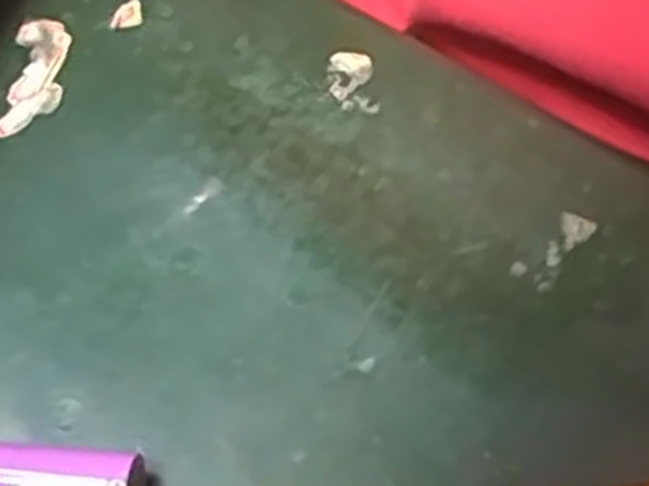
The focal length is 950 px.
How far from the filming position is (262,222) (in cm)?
26.6

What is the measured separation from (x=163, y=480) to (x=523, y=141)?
0.14 meters

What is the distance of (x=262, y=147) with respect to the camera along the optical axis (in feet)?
0.92

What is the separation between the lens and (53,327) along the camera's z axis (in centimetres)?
25.4

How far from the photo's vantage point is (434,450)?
232 millimetres

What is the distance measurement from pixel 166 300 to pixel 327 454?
0.06 m

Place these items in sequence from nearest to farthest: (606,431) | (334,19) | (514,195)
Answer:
1. (606,431)
2. (514,195)
3. (334,19)

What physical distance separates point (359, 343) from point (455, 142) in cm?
7.1

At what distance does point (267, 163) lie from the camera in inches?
10.87

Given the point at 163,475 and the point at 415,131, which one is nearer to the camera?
the point at 163,475

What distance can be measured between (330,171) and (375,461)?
0.09m

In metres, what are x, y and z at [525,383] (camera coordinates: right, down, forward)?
(0.052, 0.036, 0.239)

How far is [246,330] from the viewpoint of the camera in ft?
0.82

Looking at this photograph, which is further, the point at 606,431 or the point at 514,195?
the point at 514,195

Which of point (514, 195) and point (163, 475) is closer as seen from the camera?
point (163, 475)

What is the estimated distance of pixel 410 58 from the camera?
0.30m

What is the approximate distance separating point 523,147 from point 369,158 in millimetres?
46

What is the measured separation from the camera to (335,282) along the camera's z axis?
0.26 metres

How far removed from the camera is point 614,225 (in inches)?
10.39

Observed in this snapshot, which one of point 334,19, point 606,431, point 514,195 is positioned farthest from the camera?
point 334,19

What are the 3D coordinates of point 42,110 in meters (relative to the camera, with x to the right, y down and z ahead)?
(-0.084, -0.040, 0.292)

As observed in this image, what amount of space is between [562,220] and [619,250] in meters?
0.02

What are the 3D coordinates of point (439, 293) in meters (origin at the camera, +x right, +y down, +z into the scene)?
(0.031, 0.014, 0.254)
